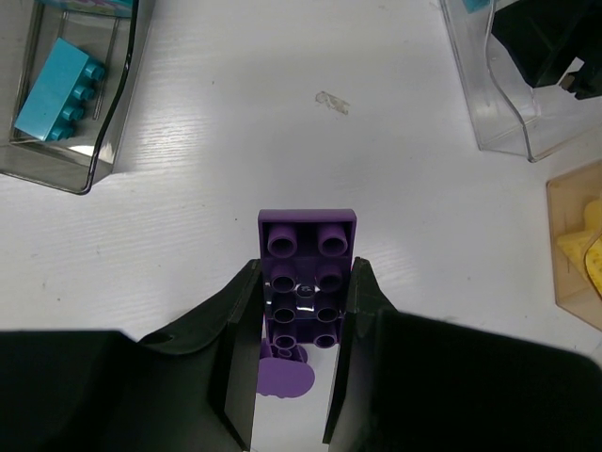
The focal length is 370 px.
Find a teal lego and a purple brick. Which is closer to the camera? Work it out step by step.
Teal lego: pixel (51, 112), depth ≈ 23.5 cm
Purple brick: pixel (306, 245), depth ≈ 12.4 cm
Comparison: 12.4 < 23.5
Answer: purple brick
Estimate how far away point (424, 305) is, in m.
0.38
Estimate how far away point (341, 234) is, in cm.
11.7
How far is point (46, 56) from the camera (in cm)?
25.4
